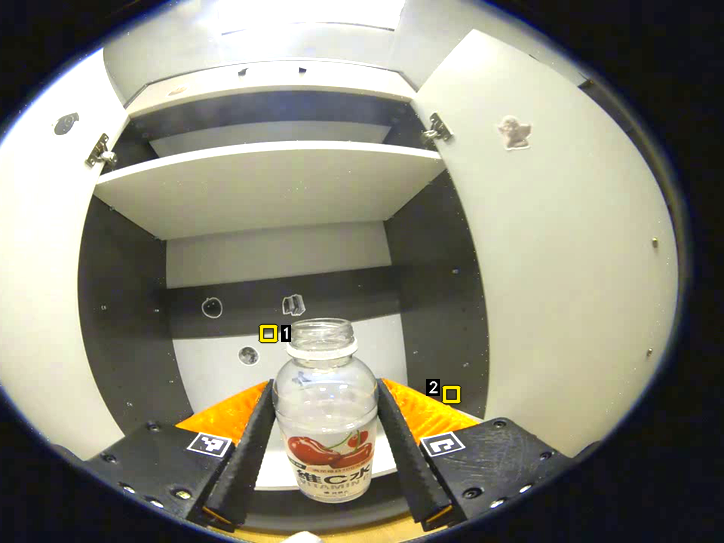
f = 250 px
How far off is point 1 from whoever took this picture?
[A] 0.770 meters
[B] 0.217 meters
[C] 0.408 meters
C
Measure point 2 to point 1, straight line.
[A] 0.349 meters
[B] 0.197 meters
A
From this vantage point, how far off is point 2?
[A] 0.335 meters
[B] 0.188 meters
A
